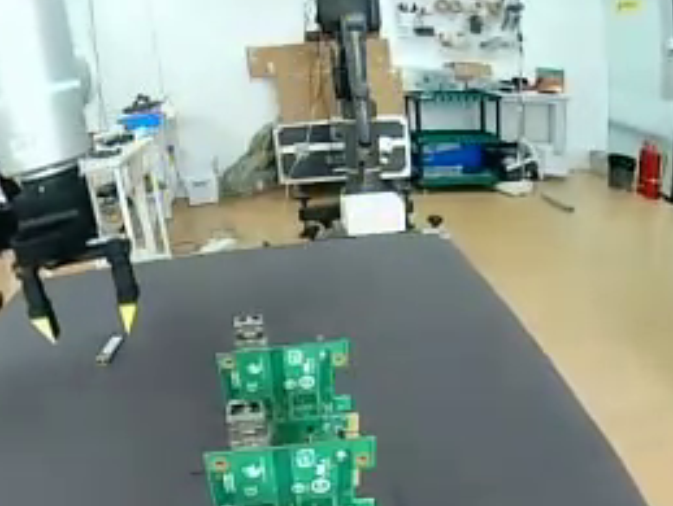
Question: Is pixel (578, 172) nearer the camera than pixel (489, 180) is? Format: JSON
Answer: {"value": false}

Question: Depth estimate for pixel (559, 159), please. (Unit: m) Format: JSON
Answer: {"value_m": 4.30}

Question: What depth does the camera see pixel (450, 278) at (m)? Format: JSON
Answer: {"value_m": 0.69}

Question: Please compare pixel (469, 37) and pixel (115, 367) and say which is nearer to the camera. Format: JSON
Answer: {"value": "pixel (115, 367)"}

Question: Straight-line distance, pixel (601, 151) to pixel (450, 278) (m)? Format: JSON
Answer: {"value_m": 4.48}

